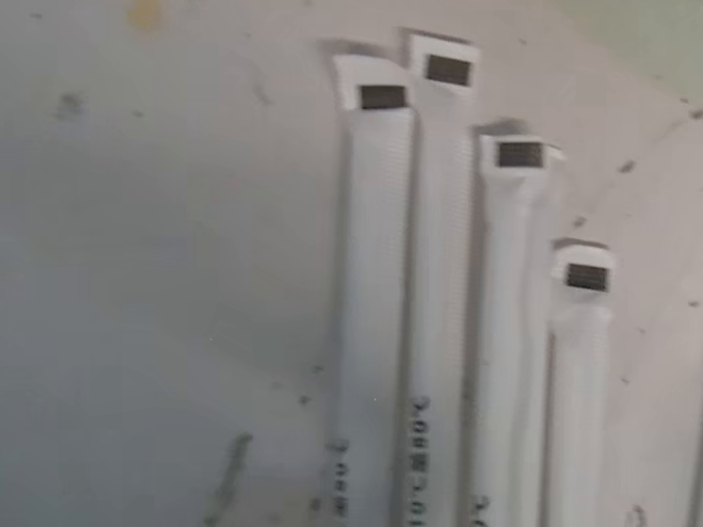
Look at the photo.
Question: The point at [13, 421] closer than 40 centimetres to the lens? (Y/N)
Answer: Y

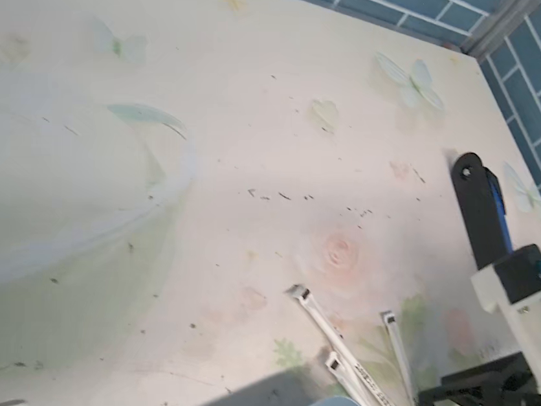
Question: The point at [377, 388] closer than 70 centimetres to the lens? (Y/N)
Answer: Y

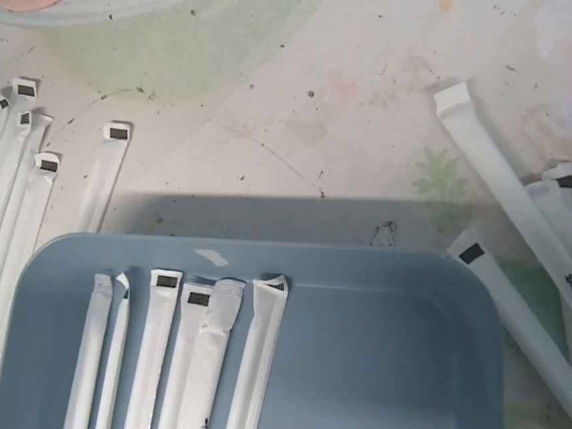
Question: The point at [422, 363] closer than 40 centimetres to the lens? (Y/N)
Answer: Y

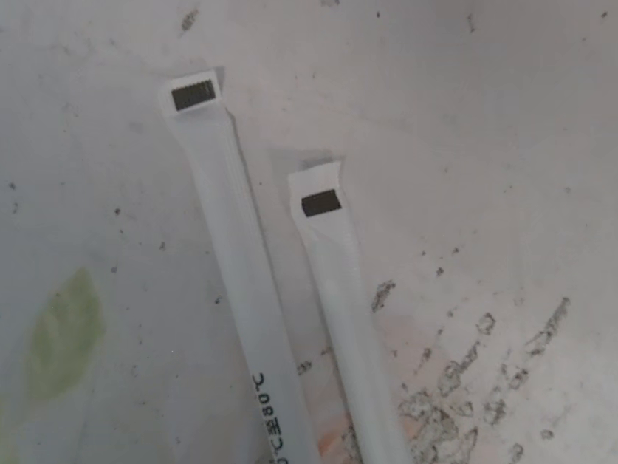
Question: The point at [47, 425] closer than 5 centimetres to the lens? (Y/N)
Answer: N

